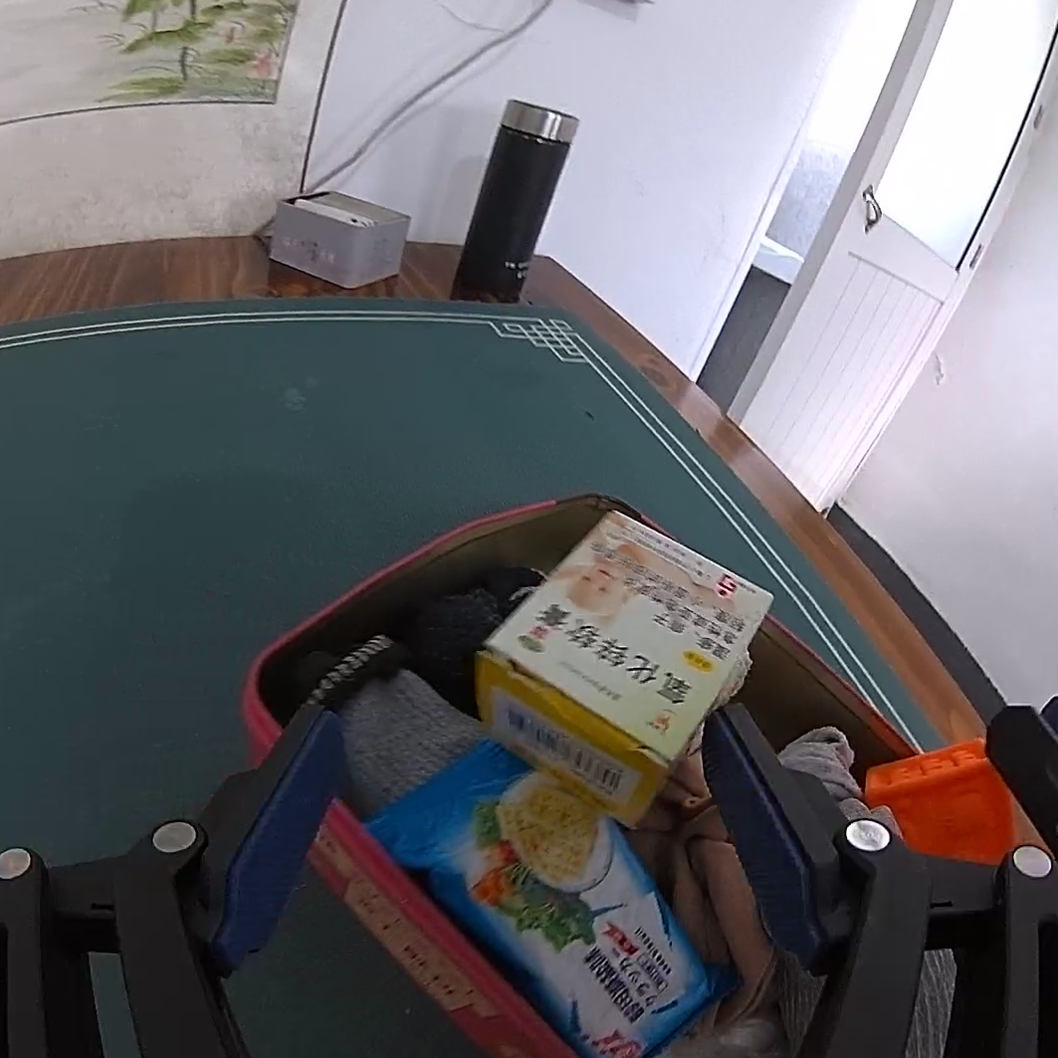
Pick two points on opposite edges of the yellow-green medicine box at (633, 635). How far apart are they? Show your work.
True size ≈ 6.3 cm
Edges: (534, 766), (696, 554)
Apparent size = √((696 − 534)² + (766 − 554)²) = 267 px
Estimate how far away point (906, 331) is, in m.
1.114
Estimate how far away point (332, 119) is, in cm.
47.9
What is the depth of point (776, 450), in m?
1.104
